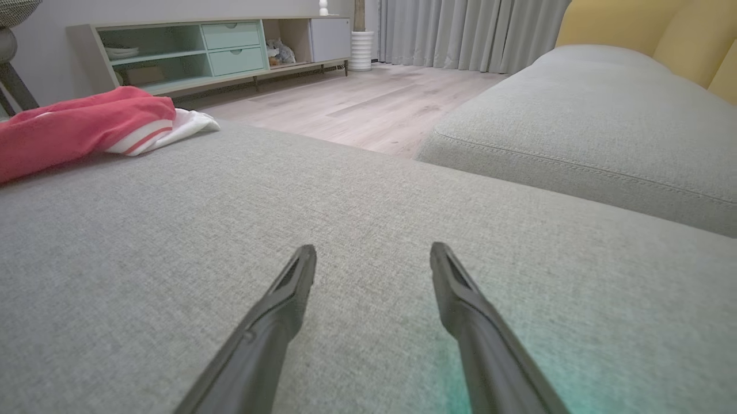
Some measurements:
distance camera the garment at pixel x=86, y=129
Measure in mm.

Roughly 221 mm.

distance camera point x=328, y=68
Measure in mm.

Roughly 3029 mm.

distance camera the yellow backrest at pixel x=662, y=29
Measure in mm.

Roughly 1627 mm.

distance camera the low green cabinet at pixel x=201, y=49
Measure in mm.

Roughly 1713 mm.

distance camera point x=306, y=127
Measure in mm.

Roughly 1523 mm.

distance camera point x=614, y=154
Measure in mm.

Roughly 345 mm.

